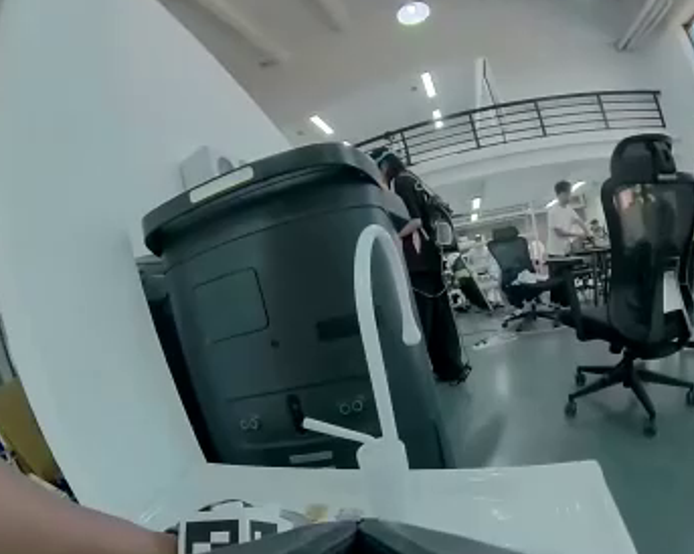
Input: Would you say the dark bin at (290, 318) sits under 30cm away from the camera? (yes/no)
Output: No.
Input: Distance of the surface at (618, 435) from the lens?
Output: 90.9cm.
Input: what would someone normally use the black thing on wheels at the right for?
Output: it's an office chair, so it's for sitting on, usually at a desk.
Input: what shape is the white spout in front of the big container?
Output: it's a tall, thin tube that curves over at the top like an upside-down u.
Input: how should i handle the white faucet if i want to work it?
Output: move its side lever gently and avoid pulling on the thin curved spout.
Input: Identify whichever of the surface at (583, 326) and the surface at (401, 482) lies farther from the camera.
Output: The surface at (583, 326).
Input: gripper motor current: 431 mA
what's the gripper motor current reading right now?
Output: 431 mA
